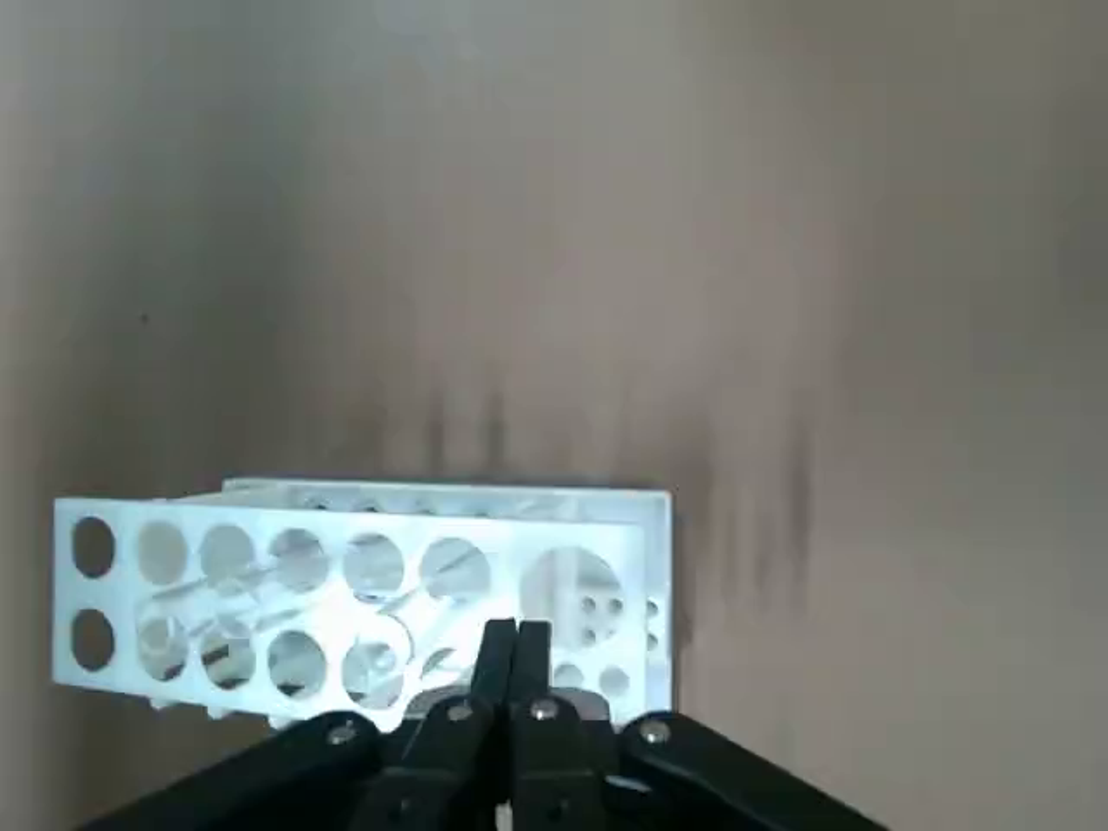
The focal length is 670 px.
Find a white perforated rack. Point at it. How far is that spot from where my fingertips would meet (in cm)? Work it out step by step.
Where the fingertips would meet: at (519, 653), depth ≈ 15.6 cm
White perforated rack: at (279, 598), depth ≈ 22.4 cm
Forward = object depth - fingertip depth = 22.4 - 15.6 = 6.8 cm
Right of the fingertips ≈ -8.4 cm
Down from the fingertips ≈ 0.6 cm
Distance = √(forward² + right² + down²) = √(6.8² + (-8.4)² + 0.6²) = 10.8 cm
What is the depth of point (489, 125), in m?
0.31
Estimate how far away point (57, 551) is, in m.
0.25
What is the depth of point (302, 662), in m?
0.23
